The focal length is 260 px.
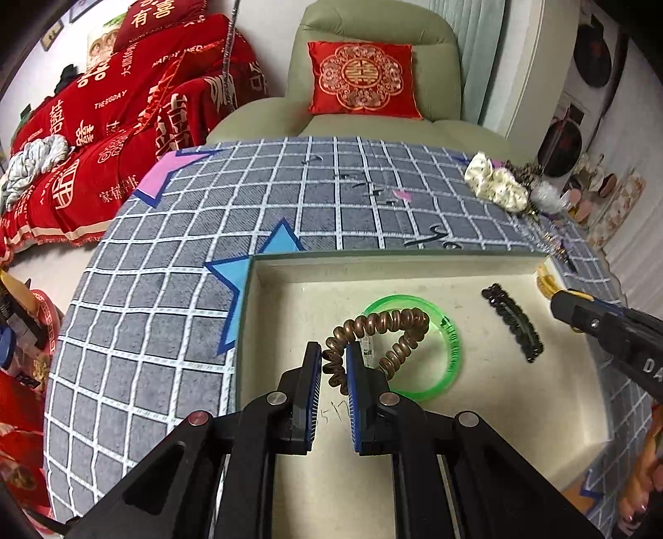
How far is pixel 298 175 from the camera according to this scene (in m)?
0.29

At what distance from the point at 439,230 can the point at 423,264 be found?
0.261ft

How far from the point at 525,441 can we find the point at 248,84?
152.4 centimetres

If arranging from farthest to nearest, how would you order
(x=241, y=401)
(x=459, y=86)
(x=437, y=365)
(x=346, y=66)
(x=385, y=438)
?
(x=459, y=86), (x=346, y=66), (x=437, y=365), (x=241, y=401), (x=385, y=438)

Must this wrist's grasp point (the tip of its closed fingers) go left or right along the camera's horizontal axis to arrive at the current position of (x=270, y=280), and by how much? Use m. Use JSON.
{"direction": "left", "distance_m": 0.047}

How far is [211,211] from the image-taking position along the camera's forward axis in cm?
24.9

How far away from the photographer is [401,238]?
0.24m

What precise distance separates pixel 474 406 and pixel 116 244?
0.39m

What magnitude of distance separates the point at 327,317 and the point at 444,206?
202 millimetres

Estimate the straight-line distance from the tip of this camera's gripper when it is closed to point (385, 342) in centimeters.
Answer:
5.5

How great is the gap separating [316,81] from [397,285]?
916mm

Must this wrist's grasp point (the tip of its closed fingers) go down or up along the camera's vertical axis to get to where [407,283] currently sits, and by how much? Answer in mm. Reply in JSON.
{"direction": "up", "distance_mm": 35}

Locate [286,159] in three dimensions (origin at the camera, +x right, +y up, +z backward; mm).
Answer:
(-67, 174, -320)

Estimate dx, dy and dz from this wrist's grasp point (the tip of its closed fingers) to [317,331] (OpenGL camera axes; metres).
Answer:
(-0.011, 0.002, -0.044)

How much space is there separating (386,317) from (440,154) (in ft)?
1.21

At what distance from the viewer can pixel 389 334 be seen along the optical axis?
0.575 feet

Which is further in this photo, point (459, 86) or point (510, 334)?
point (459, 86)

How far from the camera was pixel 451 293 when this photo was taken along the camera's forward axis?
199 millimetres

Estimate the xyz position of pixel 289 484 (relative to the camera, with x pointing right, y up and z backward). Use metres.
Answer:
(-0.027, -0.118, -0.115)

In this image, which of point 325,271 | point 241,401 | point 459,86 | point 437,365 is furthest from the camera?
point 459,86

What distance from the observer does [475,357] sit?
6.56 inches

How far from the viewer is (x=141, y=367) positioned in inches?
5.83

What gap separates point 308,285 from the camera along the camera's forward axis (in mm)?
195

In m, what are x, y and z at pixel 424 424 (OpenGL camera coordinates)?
(0.025, -0.039, -0.060)

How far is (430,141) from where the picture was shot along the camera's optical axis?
2.121 ft

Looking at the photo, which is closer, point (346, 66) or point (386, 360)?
point (386, 360)

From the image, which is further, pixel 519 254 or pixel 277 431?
pixel 519 254
